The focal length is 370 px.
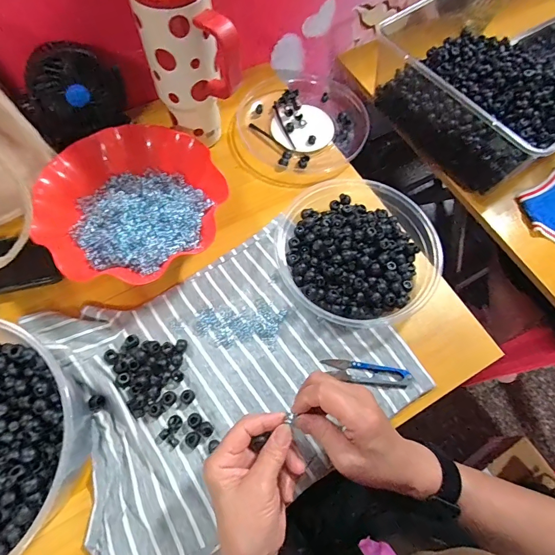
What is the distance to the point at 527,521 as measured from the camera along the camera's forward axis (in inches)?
12.81

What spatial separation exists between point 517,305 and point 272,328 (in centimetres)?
59.0

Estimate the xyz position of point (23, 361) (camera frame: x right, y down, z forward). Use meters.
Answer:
(-0.258, 0.085, 0.375)

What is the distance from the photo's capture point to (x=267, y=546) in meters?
0.291

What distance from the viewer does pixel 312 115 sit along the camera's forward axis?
1.929 feet

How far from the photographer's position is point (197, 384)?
16.38 inches

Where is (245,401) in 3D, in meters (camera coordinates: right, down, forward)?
(-0.036, 0.140, 0.415)

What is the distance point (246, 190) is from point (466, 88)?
0.379m

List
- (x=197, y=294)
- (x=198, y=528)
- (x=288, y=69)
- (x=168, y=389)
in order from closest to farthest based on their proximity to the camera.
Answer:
(x=198, y=528), (x=168, y=389), (x=197, y=294), (x=288, y=69)

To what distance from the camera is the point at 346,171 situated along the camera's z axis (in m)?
0.548

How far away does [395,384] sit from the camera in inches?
16.73

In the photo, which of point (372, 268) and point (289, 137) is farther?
point (289, 137)

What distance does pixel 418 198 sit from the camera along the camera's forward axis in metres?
1.203

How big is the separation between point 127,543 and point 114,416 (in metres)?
0.119

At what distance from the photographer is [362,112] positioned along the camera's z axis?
1.897 ft

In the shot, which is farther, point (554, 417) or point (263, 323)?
point (554, 417)

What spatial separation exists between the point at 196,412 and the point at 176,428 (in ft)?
0.084

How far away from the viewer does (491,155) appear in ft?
1.718

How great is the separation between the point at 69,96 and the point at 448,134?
1.739 ft

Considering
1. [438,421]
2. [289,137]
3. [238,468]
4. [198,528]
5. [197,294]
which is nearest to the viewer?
[238,468]

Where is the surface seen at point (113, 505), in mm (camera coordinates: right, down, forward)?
(-163, 227, 367)

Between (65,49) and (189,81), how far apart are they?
0.502ft
